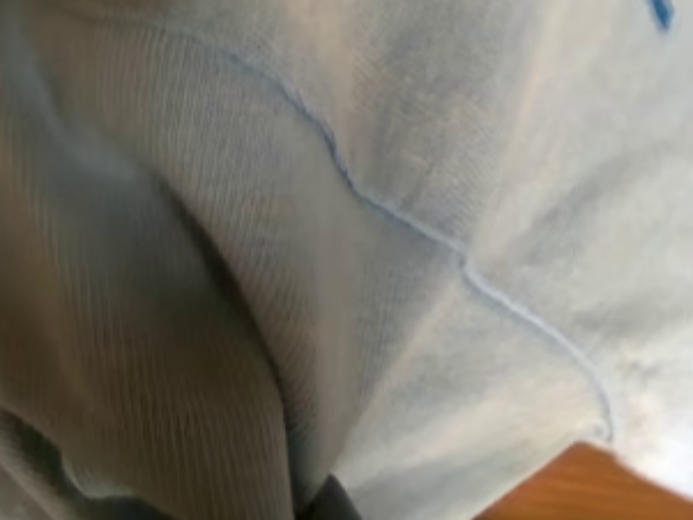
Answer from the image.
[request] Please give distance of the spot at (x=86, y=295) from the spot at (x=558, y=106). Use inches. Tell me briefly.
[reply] They're about 6.1 in apart.
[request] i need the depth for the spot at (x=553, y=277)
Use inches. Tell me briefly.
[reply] Around 9.4 in.
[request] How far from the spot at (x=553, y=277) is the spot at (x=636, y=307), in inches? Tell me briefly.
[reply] approx 1.6 in
